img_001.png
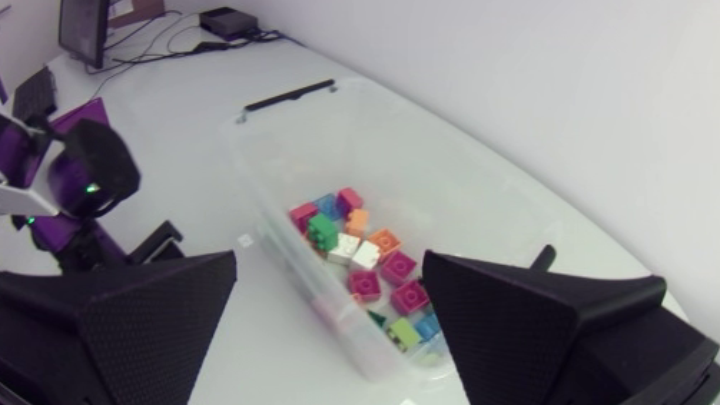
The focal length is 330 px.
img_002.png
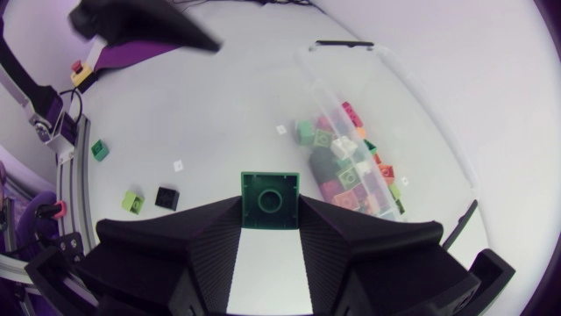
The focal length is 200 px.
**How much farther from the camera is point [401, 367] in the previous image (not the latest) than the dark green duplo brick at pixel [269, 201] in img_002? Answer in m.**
0.055 m

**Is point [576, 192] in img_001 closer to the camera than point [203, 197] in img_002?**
no

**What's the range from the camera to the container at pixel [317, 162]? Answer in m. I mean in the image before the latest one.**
~0.393 m

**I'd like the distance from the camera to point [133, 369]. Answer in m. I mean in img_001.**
~0.047 m

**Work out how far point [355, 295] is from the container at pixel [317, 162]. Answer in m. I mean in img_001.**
~0.165 m

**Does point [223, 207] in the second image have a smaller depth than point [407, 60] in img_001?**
yes

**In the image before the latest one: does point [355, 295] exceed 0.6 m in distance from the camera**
no

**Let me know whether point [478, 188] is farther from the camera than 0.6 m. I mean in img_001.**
no

